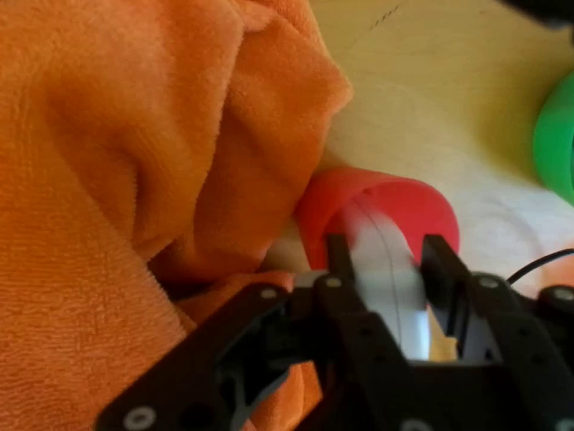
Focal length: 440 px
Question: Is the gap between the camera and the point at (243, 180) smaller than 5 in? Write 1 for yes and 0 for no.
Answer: 0

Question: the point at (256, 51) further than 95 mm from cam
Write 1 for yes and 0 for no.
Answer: 1

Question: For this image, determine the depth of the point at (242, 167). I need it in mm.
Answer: 230 mm

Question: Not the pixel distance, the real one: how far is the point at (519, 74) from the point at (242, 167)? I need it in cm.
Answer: 19.7 cm

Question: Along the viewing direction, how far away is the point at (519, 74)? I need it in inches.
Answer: 11.2 in

